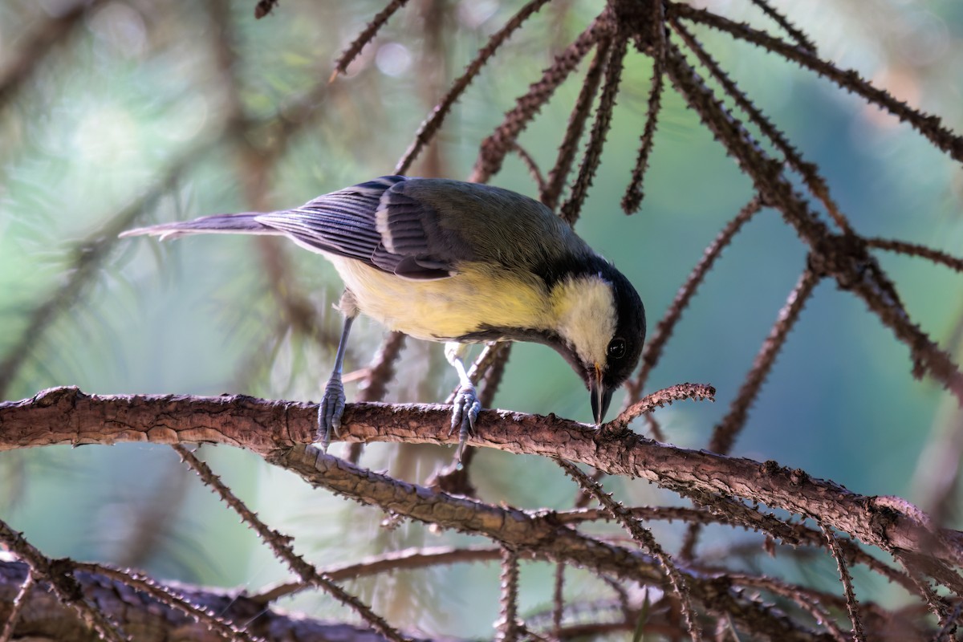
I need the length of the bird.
I'd say 5in.

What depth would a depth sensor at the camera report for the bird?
Somewhere near 13in.

